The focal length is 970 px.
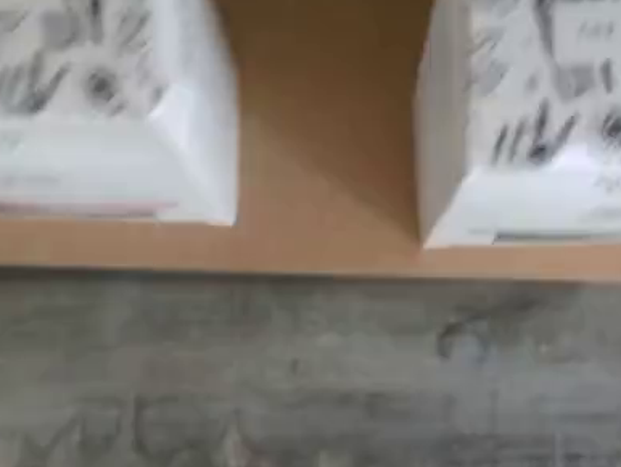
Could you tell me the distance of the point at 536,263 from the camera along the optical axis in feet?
1.36

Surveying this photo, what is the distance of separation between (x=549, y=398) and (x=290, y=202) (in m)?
0.17

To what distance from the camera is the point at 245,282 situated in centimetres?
48.6

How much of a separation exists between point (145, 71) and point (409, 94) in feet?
0.67

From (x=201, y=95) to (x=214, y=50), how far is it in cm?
4.6

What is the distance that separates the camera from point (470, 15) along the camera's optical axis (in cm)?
23.5

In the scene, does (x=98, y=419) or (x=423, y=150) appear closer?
(x=423, y=150)

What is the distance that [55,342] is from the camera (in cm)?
48.4

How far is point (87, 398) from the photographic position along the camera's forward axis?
0.48 m

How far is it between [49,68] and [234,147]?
17.0 cm

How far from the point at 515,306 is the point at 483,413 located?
2.20 inches

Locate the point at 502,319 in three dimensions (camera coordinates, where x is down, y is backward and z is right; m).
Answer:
(0.043, -0.481, 0.097)

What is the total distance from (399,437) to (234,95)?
18.6 centimetres

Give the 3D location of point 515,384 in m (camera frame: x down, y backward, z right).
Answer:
(0.075, -0.476, 0.102)

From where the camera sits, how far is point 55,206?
0.37 m

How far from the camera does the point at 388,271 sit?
41.7 centimetres

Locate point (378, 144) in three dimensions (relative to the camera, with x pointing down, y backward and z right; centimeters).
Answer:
(-3.9, -42.1, 3.0)

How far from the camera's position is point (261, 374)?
0.48m

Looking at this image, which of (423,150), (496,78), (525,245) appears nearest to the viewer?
(496,78)

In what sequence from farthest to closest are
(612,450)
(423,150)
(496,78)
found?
(612,450)
(423,150)
(496,78)

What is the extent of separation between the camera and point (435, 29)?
11.57 inches

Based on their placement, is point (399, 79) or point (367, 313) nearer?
point (399, 79)
